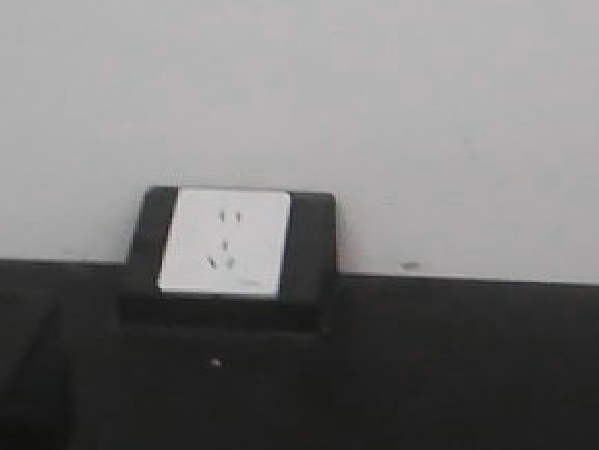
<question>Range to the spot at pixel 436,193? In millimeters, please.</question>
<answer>785 millimeters</answer>
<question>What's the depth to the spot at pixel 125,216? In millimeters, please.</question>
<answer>839 millimeters</answer>
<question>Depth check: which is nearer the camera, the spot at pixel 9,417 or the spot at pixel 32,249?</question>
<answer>the spot at pixel 9,417</answer>
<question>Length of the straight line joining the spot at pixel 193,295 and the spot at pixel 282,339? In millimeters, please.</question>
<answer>71 millimeters</answer>
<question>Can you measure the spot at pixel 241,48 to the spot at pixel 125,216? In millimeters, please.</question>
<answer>172 millimeters</answer>
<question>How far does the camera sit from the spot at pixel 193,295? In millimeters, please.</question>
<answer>752 millimeters</answer>
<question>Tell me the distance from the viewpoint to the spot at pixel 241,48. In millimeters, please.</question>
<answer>764 millimeters</answer>
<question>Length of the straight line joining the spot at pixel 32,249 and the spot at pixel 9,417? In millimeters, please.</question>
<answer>786 millimeters</answer>
